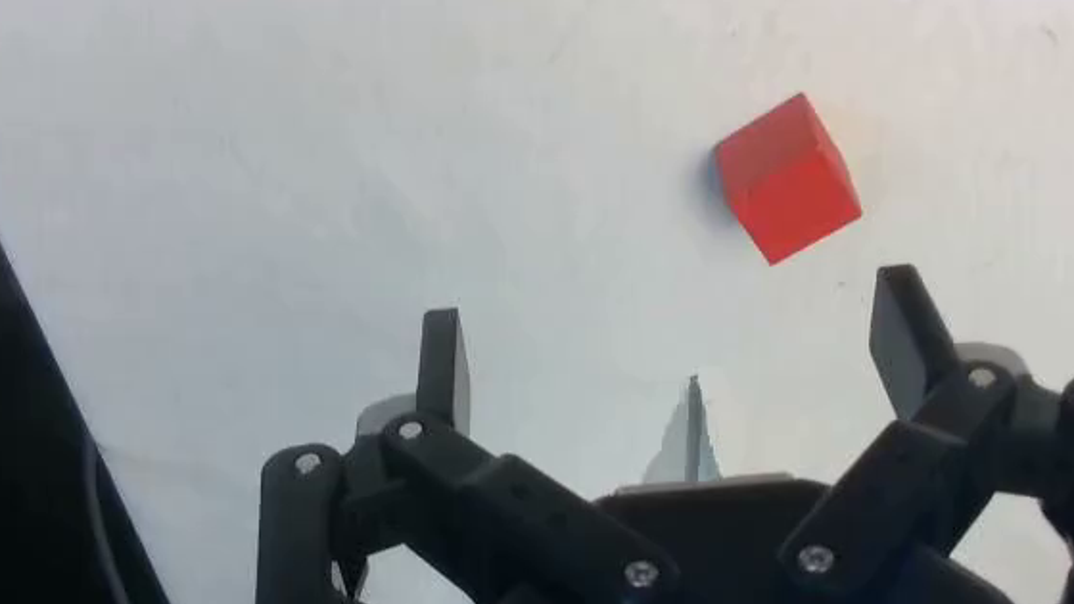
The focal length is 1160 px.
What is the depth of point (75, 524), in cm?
132.2
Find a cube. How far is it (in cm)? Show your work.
Location: (787, 177)
Endpoints: (747, 124), (816, 240)
Apparent size = sqrt((816 - 747)^2 + (240 - 124)^2) = 135 px
Real size: about 6.7 cm
Depth = focal length * real size / apparent size = 1160 * 6.7 / 135 = 57.6 cm
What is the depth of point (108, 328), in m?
0.683
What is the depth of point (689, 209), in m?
0.620
